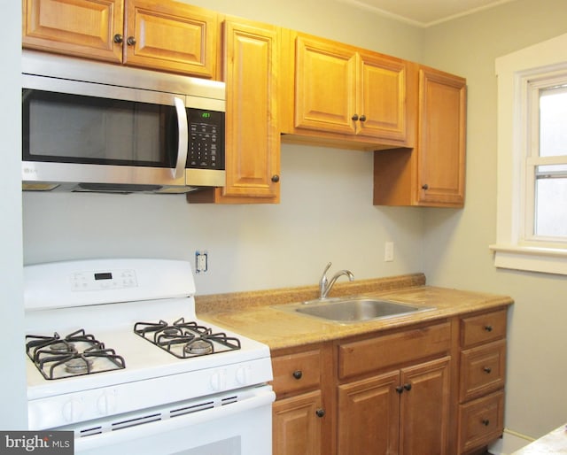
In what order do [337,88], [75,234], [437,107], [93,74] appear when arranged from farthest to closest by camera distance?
[437,107] > [337,88] > [75,234] > [93,74]

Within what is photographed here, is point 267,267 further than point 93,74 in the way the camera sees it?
Yes

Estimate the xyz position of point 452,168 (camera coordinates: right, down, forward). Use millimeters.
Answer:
(1000, -349, 3023)

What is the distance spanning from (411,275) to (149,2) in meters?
2.25

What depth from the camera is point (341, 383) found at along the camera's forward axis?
208 centimetres

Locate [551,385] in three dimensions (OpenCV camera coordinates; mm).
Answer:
(1448, 854, 2758)

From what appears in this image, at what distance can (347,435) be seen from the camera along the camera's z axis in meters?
2.09

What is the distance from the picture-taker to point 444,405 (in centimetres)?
254

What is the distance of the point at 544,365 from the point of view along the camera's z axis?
279cm

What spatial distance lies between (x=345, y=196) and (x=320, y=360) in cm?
121

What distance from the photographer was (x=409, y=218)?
3307mm

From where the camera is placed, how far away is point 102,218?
6.91 feet

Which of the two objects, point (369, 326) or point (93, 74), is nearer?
point (93, 74)

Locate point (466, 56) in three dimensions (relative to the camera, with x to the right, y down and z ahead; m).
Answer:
(1.11, -1.04, 3.11)

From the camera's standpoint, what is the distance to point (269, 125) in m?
2.19

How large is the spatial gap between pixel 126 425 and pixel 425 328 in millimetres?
1501

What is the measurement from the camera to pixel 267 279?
2.62 meters

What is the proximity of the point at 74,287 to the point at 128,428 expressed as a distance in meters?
0.69

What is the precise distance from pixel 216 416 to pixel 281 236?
125 cm

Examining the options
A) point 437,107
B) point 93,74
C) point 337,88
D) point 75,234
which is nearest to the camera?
point 93,74

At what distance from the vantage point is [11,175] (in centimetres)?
78

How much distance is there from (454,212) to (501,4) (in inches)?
48.5

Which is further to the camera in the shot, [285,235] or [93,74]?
[285,235]
